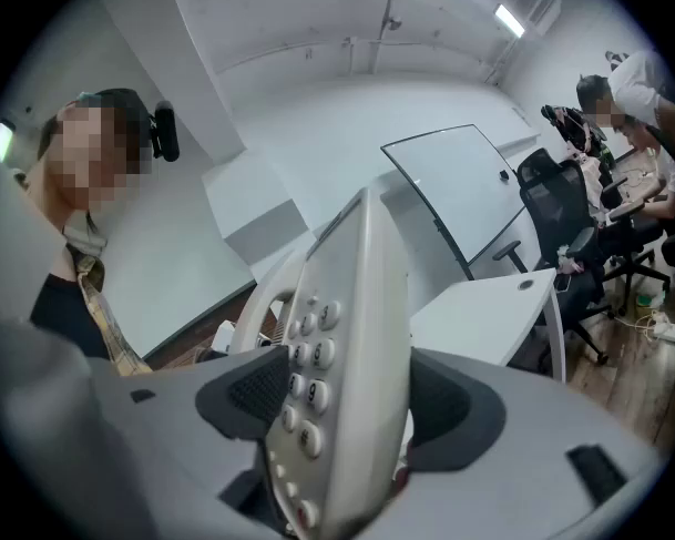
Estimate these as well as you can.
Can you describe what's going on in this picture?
A gripper holds a light-colored telephone handset with number buttons in an office with a whiteboard, a white table, black chairs and a few people nearby.

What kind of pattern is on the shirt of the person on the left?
A plaid pattern

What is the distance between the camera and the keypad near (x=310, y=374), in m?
Around 0.078 m.

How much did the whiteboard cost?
Can't tell from the photo.

